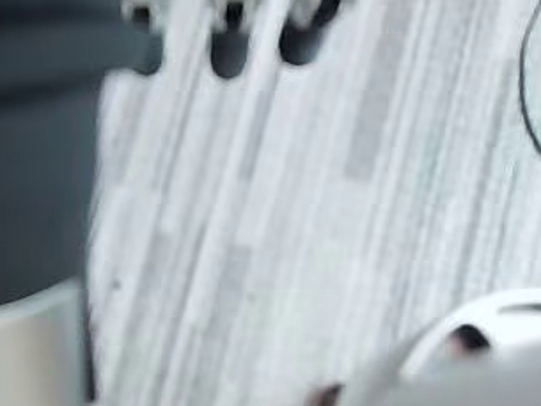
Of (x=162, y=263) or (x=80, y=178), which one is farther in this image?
(x=162, y=263)

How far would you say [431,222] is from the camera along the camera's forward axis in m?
0.581

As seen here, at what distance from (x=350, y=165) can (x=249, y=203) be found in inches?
4.53

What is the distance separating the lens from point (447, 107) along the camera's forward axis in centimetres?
60.6

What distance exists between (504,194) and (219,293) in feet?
0.974

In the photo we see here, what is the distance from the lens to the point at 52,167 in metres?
0.052

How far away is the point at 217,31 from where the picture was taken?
0.174 m

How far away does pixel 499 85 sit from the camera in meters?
0.603

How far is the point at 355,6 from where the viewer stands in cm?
65.3

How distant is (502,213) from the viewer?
573 millimetres

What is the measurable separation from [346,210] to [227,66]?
1.356ft

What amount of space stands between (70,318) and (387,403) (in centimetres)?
11.1

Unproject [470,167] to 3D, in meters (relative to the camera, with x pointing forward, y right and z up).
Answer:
(0.587, 0.191, 0.036)

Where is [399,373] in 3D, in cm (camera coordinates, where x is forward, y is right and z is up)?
(15.8, 3.4, -4.6)

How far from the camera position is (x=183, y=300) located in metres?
0.607

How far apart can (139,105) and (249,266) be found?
0.256 meters

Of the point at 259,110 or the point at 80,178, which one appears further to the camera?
the point at 259,110

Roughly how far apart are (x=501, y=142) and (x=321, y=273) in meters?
0.215

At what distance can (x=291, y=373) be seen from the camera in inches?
22.39

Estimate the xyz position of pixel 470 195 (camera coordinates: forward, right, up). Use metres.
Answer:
(0.581, 0.189, 0.007)

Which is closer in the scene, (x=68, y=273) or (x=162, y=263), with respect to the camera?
(x=68, y=273)
